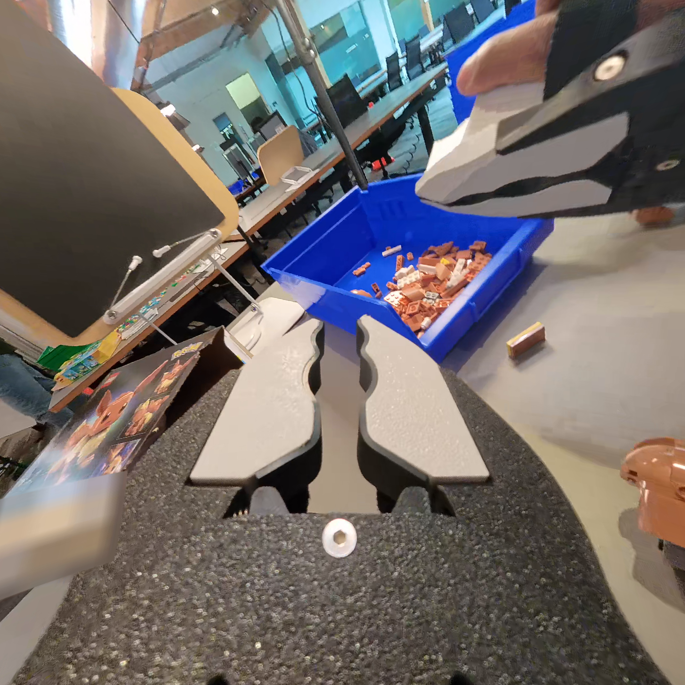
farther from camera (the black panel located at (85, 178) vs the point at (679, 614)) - The black panel located at (85, 178)
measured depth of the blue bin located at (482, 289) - 10.1 inches
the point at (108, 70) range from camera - 158.0 inches
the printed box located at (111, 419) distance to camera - 14.5 inches
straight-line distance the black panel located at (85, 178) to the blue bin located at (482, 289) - 20.9 inches
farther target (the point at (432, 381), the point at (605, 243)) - The point at (605, 243)
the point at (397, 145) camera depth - 154.3 inches
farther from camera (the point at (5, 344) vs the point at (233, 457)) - The point at (5, 344)
